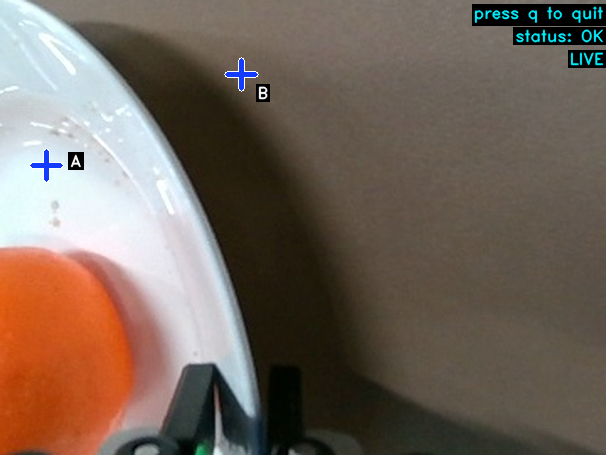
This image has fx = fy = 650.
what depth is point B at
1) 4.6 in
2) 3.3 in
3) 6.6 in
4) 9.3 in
3
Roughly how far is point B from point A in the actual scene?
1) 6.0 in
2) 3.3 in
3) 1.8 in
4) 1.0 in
2
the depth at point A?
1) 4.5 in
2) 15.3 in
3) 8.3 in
3
